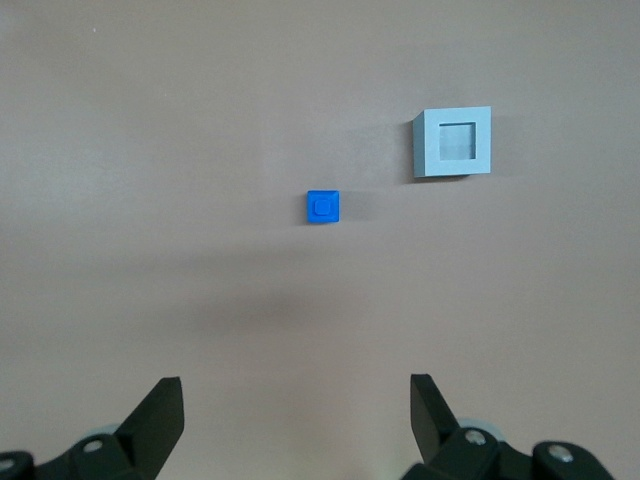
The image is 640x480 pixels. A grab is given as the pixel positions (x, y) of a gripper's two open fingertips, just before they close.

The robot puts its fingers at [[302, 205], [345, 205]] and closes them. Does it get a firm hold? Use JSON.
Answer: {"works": true}

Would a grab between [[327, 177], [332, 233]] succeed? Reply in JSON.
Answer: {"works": true}

